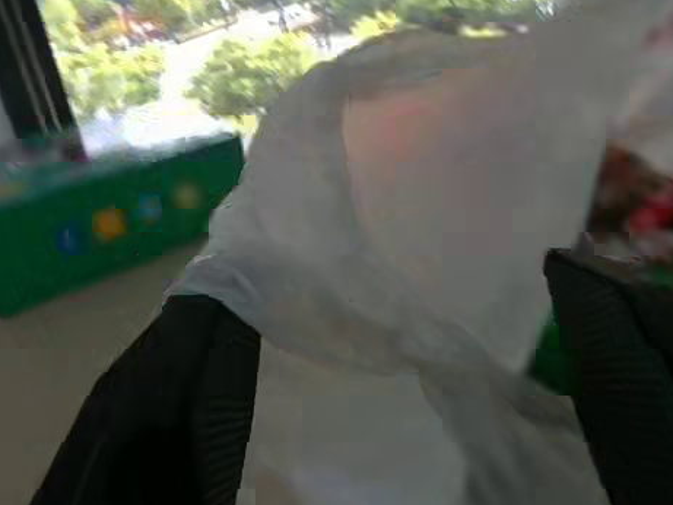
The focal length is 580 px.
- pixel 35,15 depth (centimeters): 65.6
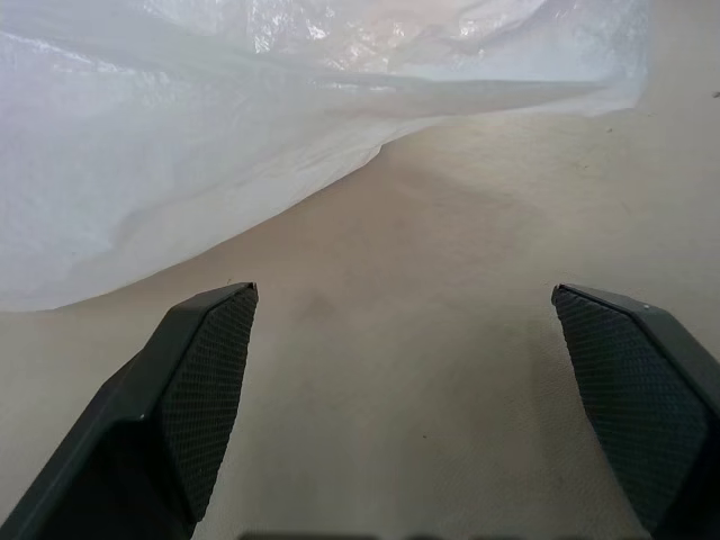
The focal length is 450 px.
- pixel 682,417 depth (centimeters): 6.3
